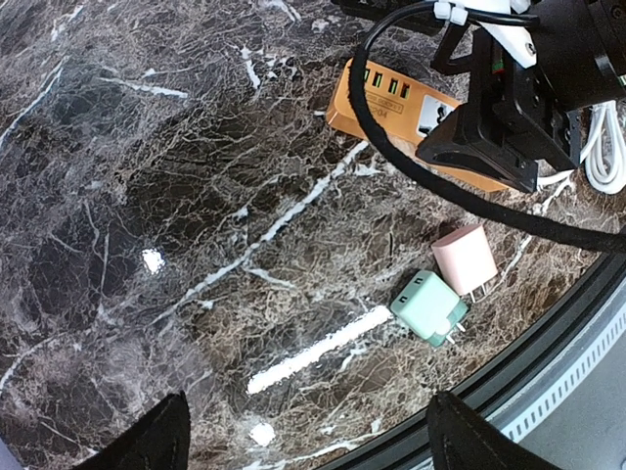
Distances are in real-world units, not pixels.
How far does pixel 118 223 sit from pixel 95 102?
0.105 metres

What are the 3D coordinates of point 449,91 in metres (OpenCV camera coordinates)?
(0.126, -0.125, 0.255)

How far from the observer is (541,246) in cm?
26.6

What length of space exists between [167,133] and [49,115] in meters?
0.121

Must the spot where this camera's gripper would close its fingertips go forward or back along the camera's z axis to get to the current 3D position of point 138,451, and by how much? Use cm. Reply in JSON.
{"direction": "back", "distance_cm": 3.3}

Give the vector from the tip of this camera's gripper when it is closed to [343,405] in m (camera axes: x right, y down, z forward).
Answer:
(0.029, 0.083, 0.155)

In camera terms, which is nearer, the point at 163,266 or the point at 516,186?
the point at 516,186

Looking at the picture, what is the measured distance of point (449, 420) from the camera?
7.6 centimetres

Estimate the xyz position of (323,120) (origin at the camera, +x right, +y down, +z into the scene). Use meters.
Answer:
(0.014, -0.087, 0.244)

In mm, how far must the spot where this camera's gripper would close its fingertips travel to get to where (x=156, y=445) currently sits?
47

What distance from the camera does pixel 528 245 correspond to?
26.4 centimetres

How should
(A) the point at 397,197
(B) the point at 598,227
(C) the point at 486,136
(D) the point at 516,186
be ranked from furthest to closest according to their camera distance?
(B) the point at 598,227 > (A) the point at 397,197 > (D) the point at 516,186 > (C) the point at 486,136

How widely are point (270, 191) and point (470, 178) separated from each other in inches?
6.24

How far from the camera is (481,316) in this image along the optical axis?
26.0 centimetres

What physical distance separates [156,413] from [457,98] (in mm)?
301

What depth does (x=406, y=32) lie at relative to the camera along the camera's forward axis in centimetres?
25.1

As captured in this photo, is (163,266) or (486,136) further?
(163,266)

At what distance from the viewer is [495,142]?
133 mm

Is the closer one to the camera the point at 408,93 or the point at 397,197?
the point at 408,93

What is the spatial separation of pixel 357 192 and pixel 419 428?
0.702 feet

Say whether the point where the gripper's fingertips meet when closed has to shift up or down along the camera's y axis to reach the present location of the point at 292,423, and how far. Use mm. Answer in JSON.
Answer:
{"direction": "down", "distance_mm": 97}

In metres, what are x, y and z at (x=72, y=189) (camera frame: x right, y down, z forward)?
(-0.185, -0.037, 0.223)

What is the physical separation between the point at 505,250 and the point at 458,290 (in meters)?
0.075

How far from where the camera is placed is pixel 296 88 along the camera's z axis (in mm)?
241

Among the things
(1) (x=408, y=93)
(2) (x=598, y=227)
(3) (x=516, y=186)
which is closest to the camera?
(3) (x=516, y=186)

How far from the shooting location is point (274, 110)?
240 mm

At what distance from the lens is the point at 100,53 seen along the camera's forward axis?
8.76 inches
